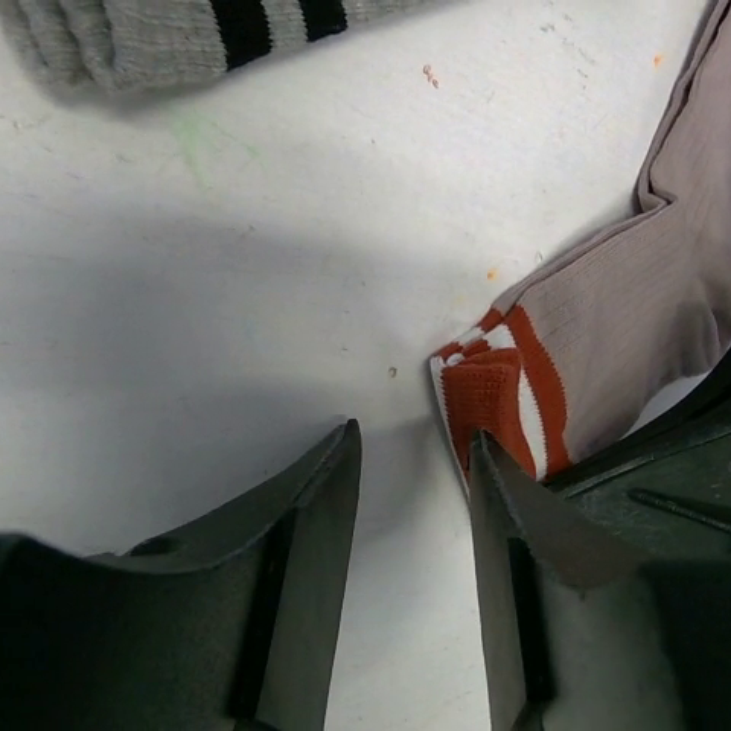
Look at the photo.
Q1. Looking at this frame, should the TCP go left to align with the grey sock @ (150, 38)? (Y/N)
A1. Y.

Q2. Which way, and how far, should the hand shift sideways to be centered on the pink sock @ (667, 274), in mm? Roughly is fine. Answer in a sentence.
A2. The sideways correction needed to align the end effector with the pink sock @ (667, 274) is 94 mm right.

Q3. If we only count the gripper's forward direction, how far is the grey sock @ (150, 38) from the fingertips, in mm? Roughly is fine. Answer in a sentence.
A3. Projected onto the approach axis, the distance from the fingertips to the grey sock @ (150, 38) comes to 17 mm.

